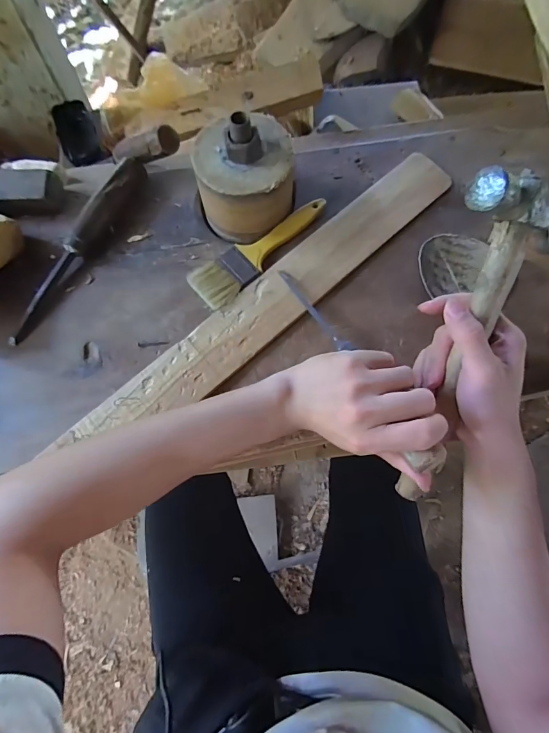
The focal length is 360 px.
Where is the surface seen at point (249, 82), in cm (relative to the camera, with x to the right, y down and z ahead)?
(-3.7, -41.0, 52.5)

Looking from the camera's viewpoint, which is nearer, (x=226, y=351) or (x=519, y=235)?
(x=519, y=235)

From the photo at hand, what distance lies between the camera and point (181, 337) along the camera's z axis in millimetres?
381

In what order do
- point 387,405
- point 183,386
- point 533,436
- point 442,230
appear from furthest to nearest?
point 533,436 → point 442,230 → point 183,386 → point 387,405

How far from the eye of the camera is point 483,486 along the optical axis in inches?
12.81

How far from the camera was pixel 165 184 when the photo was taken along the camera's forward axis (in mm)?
432

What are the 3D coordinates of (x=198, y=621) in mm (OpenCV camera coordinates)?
(-108, 363, 518)

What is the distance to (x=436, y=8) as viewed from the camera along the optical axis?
1399mm

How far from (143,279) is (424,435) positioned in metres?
0.317

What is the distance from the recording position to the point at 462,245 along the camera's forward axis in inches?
15.96

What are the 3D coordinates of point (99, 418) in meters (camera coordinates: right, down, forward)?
(-0.169, 0.050, 0.351)

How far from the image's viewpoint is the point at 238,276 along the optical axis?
38.7 centimetres

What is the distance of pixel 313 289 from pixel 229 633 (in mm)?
488

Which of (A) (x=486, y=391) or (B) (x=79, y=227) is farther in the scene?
(B) (x=79, y=227)

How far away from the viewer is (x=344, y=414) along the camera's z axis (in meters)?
0.273

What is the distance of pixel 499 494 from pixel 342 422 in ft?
0.539

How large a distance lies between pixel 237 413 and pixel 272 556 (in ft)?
2.630

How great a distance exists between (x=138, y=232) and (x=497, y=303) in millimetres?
368

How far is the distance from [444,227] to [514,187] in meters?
0.175

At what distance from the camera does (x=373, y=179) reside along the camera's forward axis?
431mm

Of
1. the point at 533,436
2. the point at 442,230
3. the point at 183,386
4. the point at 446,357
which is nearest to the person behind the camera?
the point at 446,357

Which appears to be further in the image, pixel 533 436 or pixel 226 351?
pixel 533 436

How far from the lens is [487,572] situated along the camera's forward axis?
335mm
